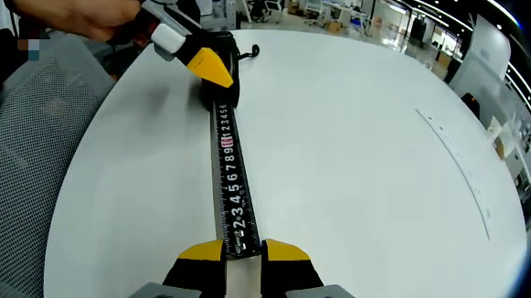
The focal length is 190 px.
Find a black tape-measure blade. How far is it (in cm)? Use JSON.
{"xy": [235, 202], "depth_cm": 13.1}
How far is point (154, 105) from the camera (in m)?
0.25
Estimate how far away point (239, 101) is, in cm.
25.1
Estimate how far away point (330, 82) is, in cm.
30.0
